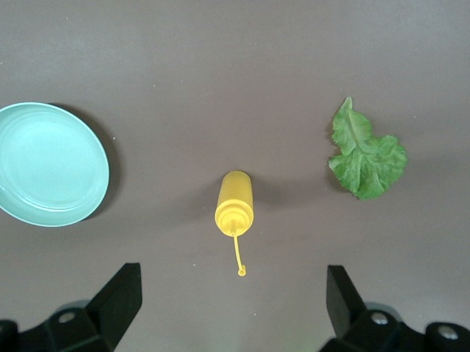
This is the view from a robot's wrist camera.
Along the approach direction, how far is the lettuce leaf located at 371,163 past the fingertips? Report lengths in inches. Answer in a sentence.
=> In the gripper's forward direction, the gap from the tips to the lettuce leaf located at 371,163 measures 14 inches.
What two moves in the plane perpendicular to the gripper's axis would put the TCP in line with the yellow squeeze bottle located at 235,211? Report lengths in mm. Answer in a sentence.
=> Move the gripper 14 millimeters to the left and 29 millimeters down.
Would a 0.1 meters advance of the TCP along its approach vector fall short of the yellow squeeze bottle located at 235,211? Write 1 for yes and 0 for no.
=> 1
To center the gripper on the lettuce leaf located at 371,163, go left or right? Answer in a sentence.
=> For alignment with the lettuce leaf located at 371,163, the direction of travel is right.
